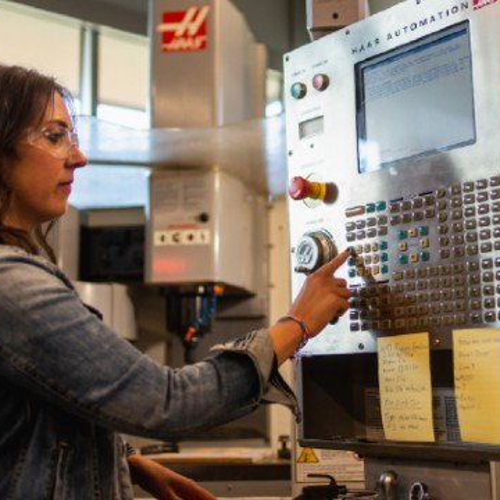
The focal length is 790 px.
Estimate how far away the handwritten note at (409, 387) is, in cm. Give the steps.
Opposite edges: (402, 334), (408, 441)
True span ≈ 14.7 cm
Span in the image = √((408 − 402)² + (441 − 334)²) = 107 px
Depth = focal length × true span ÷ span in the image = 790 × 14.7 ÷ 107 = 108.5 cm
